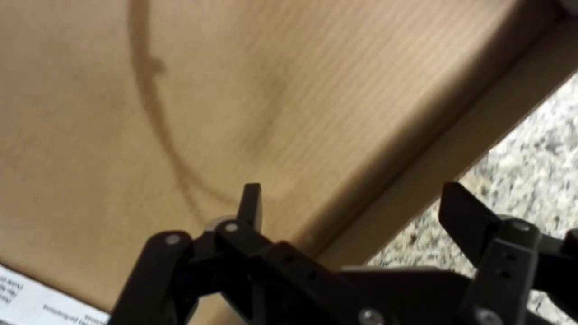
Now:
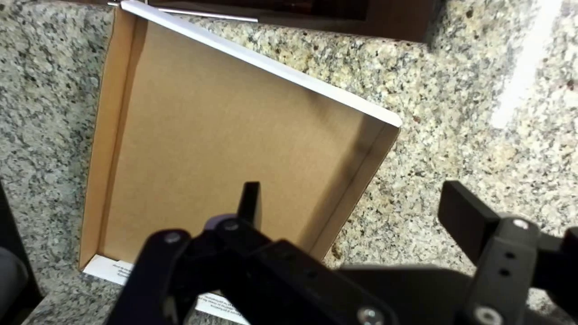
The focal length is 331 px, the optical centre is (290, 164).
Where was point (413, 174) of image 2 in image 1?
[542, 146]
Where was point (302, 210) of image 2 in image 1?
[326, 175]
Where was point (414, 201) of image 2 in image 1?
[519, 198]
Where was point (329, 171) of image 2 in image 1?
[406, 104]
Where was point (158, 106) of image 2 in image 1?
out of view
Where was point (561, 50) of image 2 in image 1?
out of view
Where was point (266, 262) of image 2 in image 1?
on the gripper
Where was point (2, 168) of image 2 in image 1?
out of view
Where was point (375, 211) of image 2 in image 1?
hidden
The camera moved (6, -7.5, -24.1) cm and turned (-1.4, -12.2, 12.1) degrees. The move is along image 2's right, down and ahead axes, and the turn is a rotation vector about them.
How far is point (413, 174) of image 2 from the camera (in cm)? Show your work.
In image 1: (542, 146)
Lens distortion: small
Corrected for the turn = (542, 146) rotated by (1.4, 12.2, -12.1) degrees = (665, 60)
Parallax in x = 665 - 413 = 252 px
Pixels from centre = 665 - 290 = 375 px
Depth = (focal length * move right - pixels from centre * move ahead) / parallax = (331 * 6 - 375 * (-24.1)) / 252 = (1986 - (-9037.5)) / 252 = 11023.5 / 252 = 43.7 cm
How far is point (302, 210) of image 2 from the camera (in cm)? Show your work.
In image 1: (326, 175)
Lens distortion: small
Corrected for the turn = (326, 175) rotated by (1.4, 12.2, -12.1) degrees = (400, 151)
Parallax in x = 400 - 302 = 98 px
Pixels from centre = 400 - 290 = 110 px
Depth = (focal length * move right - pixels from centre * move ahead) / parallax = (331 * 6 - 110 * (-24.1)) / 98 = (1986 - (-2651)) / 98 = 4637 / 98 = 47.3 cm
